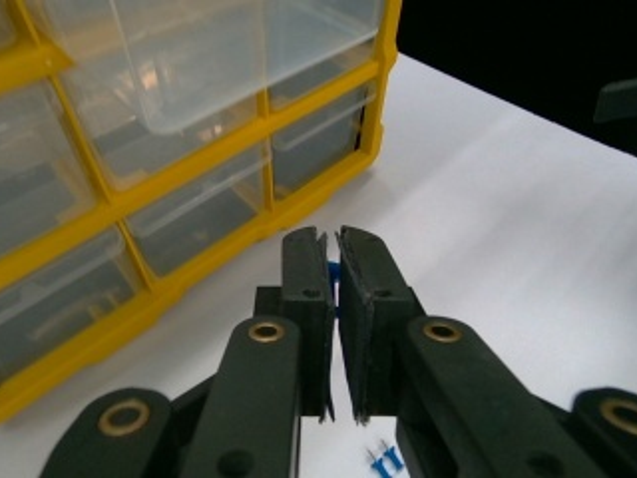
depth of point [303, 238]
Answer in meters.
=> 0.106 meters.
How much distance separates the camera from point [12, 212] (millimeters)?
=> 208 millimeters.
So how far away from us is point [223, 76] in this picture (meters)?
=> 0.143 meters.
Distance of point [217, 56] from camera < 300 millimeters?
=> Yes.
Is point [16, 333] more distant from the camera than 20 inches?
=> No.
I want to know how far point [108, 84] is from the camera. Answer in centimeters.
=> 14.2 centimeters.
